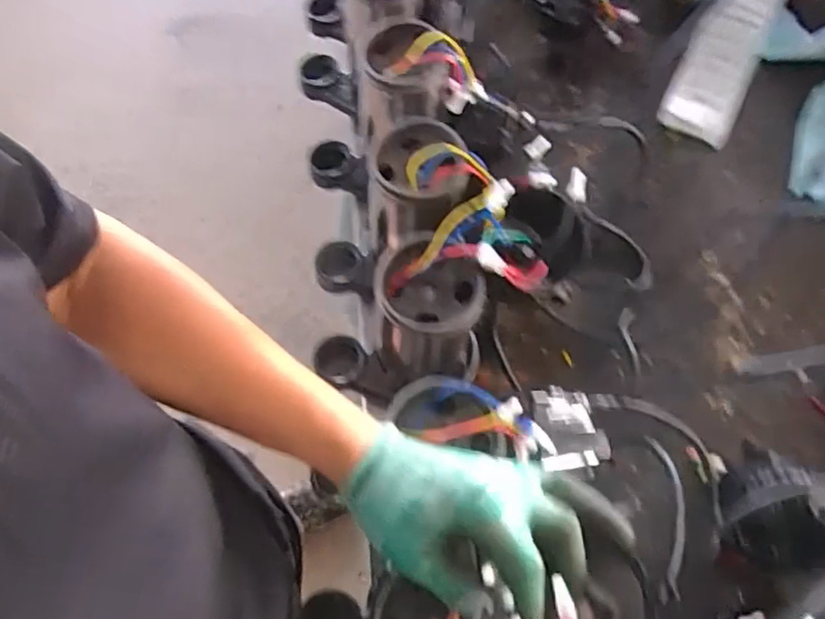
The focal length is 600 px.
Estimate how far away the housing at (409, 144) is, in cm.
57.8
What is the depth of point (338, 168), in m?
0.725
